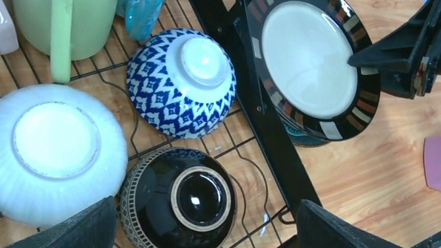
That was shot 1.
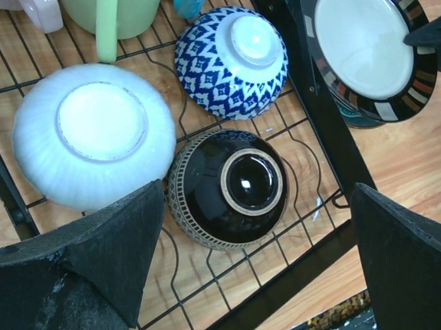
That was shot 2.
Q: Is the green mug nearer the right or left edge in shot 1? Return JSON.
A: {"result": "left"}
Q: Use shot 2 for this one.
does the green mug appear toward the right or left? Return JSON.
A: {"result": "left"}
